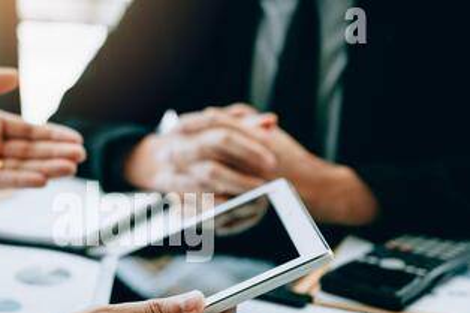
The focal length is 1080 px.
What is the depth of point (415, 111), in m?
1.43
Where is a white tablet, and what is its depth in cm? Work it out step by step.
Pixel: (240, 240)
Edges: (123, 277), (316, 228)
Size in pixels = √((316 − 123)² + (277 − 228)²) = 199 px
True size ≈ 18.4 cm
Distance = focal length × true size ÷ size in pixels = 1080 × 18.4 ÷ 199 = 99.9 cm
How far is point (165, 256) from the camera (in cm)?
104.4
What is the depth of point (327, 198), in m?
1.32
